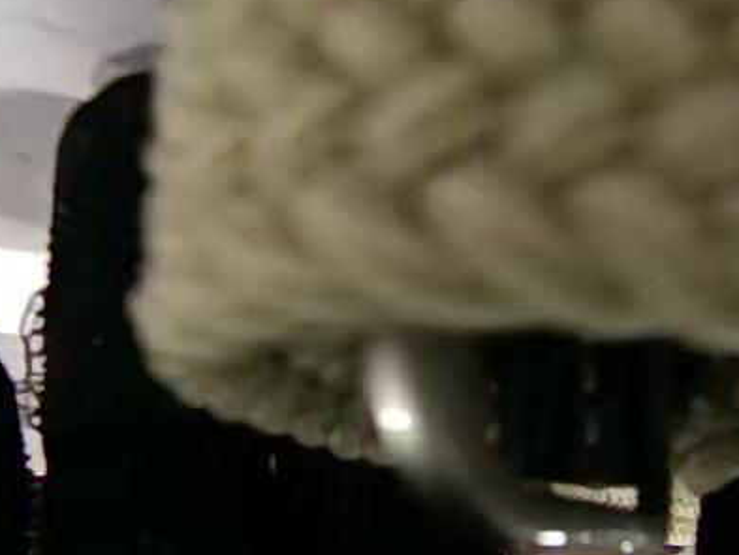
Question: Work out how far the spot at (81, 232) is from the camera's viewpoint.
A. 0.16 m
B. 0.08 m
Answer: B. 0.08 m

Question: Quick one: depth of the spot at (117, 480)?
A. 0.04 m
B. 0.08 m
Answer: B. 0.08 m

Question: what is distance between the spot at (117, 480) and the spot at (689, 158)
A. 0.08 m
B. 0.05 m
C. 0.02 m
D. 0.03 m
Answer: B. 0.05 m

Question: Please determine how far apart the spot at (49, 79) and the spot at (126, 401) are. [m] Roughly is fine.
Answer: 0.03 m

